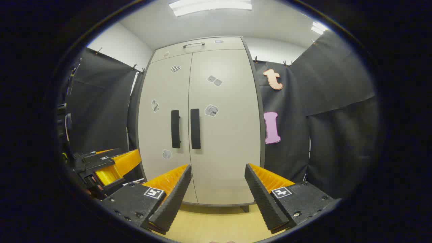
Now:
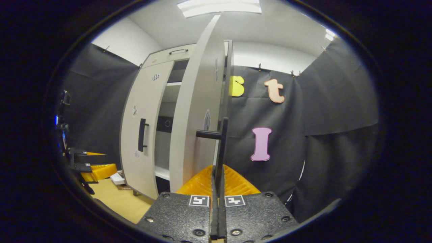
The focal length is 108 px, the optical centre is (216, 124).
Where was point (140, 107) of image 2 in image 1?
[164, 100]
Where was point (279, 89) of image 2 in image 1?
[277, 77]
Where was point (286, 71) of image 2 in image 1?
[279, 62]
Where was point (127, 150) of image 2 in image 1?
[150, 153]
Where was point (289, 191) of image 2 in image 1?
[303, 170]
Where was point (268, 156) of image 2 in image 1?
[279, 138]
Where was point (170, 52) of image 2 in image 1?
[184, 45]
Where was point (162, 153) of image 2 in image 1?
hidden
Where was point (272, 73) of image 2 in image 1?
[268, 64]
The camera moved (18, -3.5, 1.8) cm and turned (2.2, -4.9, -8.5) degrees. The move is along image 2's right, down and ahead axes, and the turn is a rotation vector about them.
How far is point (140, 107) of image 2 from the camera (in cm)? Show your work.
In image 1: (164, 100)
Lens distortion: too large to triangulate
Depth by eye ≈ 39.7 cm
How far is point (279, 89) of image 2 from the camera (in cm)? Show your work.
In image 1: (277, 77)
Lens distortion: too large to triangulate
Depth by eye ≈ 84.0 cm
